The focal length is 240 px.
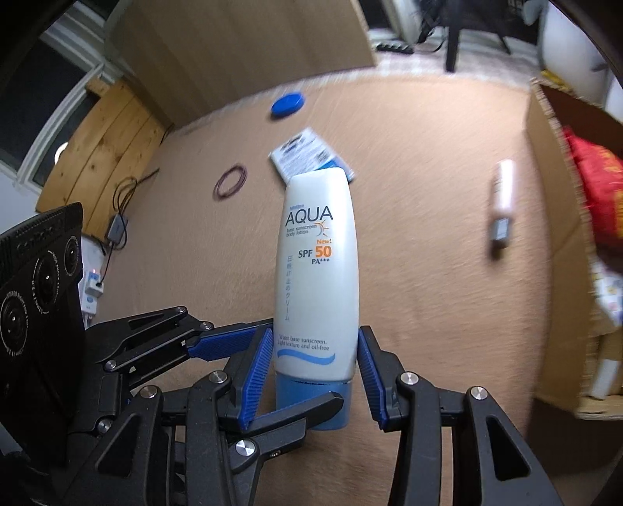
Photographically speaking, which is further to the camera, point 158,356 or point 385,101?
point 385,101

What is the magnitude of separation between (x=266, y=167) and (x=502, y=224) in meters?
0.252

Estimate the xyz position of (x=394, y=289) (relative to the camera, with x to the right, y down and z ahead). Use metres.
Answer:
(0.059, 0.013, 0.166)

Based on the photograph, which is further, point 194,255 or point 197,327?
point 194,255

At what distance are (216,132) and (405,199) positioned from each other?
1.246 ft

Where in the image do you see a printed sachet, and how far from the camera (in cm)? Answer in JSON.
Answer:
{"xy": [307, 157], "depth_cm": 23.4}

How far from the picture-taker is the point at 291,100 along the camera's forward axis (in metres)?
0.284

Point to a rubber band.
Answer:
(231,186)

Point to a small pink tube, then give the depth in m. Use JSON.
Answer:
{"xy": [504, 202], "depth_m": 0.128}

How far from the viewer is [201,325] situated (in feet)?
0.420

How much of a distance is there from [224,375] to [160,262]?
1.028 feet

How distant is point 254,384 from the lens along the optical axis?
83mm

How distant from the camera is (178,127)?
1.694 ft

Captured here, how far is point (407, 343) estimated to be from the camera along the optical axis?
151 mm

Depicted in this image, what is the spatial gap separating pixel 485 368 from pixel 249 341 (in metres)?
0.155

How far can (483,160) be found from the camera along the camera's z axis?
15.9cm

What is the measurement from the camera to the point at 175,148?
0.459 m

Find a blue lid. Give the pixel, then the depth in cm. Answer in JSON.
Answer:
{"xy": [287, 104], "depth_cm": 28.3}

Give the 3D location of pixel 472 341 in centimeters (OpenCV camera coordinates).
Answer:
(10.7, 4.8, 13.1)

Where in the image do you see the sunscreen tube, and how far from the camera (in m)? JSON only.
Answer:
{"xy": [315, 272], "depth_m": 0.116}

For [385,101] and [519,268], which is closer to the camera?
[519,268]

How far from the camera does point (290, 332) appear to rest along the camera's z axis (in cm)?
11.5
